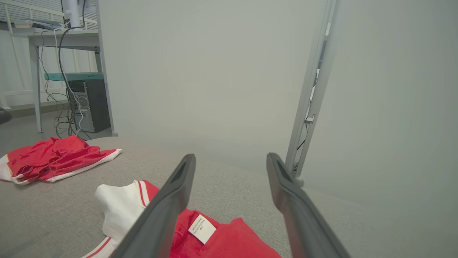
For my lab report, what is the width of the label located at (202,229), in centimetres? 2.8 cm wide.
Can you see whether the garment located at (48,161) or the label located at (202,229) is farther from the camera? That would be the garment.
